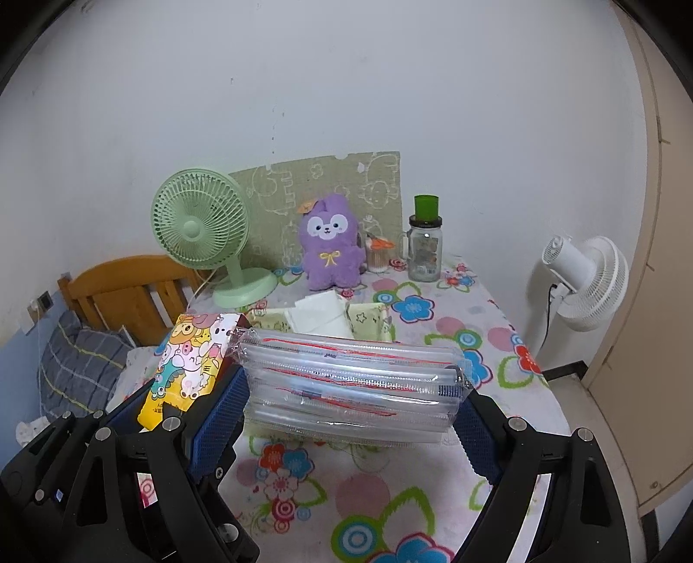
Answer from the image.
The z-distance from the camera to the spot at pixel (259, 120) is 0.52 m.
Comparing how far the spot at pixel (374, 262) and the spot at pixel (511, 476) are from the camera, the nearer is the spot at pixel (511, 476).
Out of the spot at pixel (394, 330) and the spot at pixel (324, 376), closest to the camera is the spot at pixel (324, 376).
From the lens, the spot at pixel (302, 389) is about 0.10 m away.
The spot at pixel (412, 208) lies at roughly 0.63 m from the camera.
